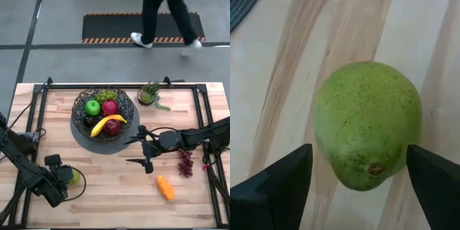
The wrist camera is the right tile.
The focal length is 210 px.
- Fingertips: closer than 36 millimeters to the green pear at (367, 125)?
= yes
